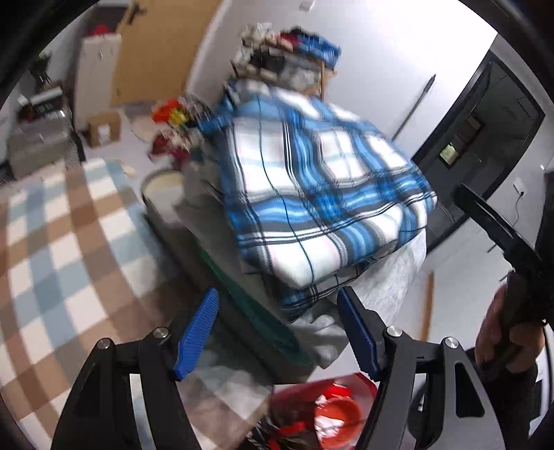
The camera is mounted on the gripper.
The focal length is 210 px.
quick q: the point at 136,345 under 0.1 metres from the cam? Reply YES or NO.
YES.
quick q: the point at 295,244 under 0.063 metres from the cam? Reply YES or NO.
NO.
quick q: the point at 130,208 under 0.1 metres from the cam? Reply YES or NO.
NO.
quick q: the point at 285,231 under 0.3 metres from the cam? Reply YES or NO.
YES.
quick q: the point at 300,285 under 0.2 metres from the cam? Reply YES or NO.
YES.
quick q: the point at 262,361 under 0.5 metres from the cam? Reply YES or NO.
YES.
